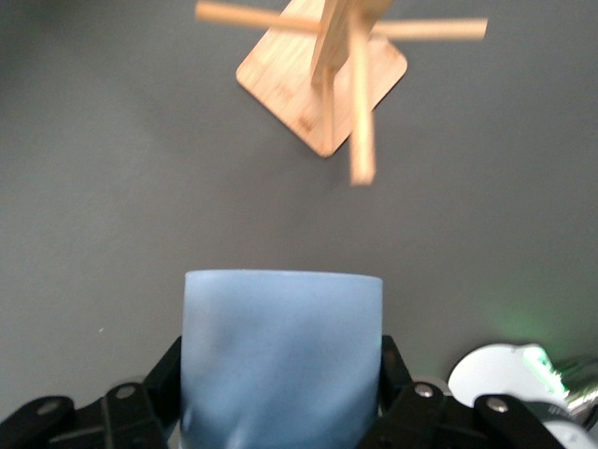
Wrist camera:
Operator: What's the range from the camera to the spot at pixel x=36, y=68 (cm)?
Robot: roughly 45.9 cm
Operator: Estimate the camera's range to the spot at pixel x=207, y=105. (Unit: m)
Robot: roughly 0.474 m
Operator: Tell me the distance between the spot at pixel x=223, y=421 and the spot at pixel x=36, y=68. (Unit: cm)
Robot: roughly 53.7 cm
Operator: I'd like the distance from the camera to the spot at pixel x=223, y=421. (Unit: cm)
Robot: roughly 11.3 cm
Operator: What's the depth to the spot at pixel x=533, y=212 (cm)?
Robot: roughly 51.9 cm
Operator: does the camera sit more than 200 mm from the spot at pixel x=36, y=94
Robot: yes
